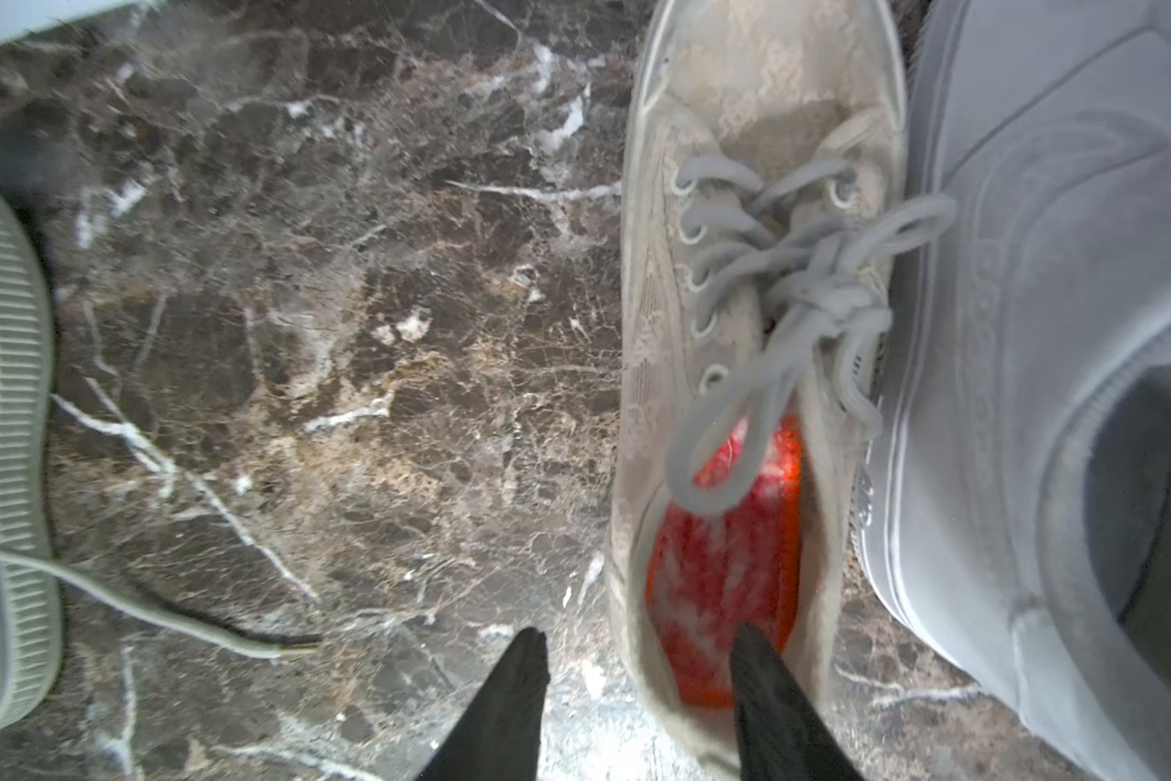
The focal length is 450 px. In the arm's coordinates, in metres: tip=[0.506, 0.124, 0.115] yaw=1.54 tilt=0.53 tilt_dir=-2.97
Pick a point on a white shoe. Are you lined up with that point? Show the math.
White shoe: at (1034, 330)
Spot straight below the gripper: (658, 536)
Error right in the image: about 0.086 m
Error up in the image: about 0.065 m
Image right, in the arm's axes = (cos(yaw), sin(yaw)) = (cos(1.54), sin(1.54)) = (0.031, 1.000)
Image up, in the arm's axes = (-sin(yaw), cos(yaw)) = (-1.000, 0.031)
Move = error right * image right + error up * image up = 0.086 * (0.031, 1.000) + 0.065 * (-1.000, 0.031) = (-0.062, 0.088) m
Target = tip + move = (0.506, 0.124) + (-0.062, 0.088) = (0.444, 0.212) m
Distance to move = sqrt((-0.062)^2 + 0.088^2) = 0.108 m
Lined up (within 0.02 m)? 0.108 >= 0.02, so no
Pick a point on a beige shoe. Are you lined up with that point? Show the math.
Beige shoe: at (752, 73)
Spot straight below the gripper: (658, 536)
Error right in the image: about 0.031 m
Error up in the image: about 0.146 m
Image right, in the arm's axes = (cos(yaw), sin(yaw)) = (cos(1.54), sin(1.54)) = (0.031, 1.000)
Image up, in the arm's axes = (-sin(yaw), cos(yaw)) = (-1.000, 0.031)
Move = error right * image right + error up * image up = 0.031 * (0.031, 1.000) + 0.146 * (-1.000, 0.031) = (-0.145, 0.036) m
Target = tip + move = (0.506, 0.124) + (-0.145, 0.036) = (0.361, 0.160) m
Distance to move = sqrt((-0.145)^2 + 0.036^2) = 0.149 m
Lined up (within 0.02 m)? 0.149 >= 0.02, so no
